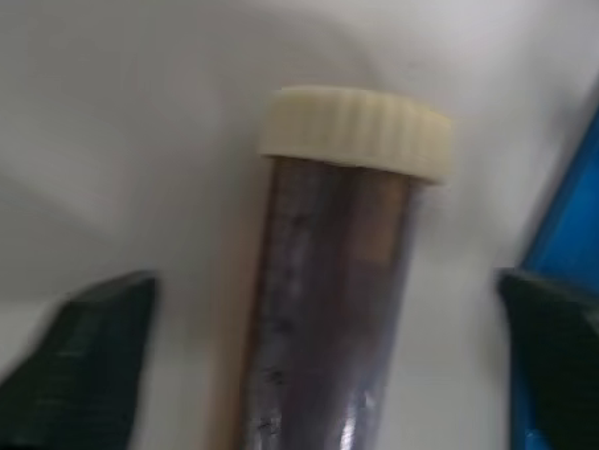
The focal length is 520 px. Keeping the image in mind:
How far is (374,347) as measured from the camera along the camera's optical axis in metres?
0.103

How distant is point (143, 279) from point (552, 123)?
0.107 meters

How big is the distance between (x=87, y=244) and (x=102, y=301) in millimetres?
30

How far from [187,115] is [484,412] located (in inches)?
4.05

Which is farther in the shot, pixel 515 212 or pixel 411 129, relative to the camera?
pixel 515 212

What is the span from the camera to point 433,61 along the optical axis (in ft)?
0.400

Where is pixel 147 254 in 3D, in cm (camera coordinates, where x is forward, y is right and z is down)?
(10.5, -3.1, 0.6)

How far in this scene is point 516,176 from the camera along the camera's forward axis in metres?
0.132

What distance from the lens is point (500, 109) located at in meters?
0.129

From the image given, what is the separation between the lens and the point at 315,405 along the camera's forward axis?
0.099 metres

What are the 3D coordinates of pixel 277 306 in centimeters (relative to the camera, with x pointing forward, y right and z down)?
(10.0, -0.4, 1.6)

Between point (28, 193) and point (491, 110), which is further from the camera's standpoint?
point (491, 110)

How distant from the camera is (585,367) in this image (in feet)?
0.238

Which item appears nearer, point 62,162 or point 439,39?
point 62,162

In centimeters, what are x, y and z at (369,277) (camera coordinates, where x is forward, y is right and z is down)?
(9.9, 1.3, 1.0)

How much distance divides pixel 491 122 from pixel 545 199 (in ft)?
0.084

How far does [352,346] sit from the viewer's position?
0.100 meters

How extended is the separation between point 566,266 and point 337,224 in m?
0.070

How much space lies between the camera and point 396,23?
0.387 feet

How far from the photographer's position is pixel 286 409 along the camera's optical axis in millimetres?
100
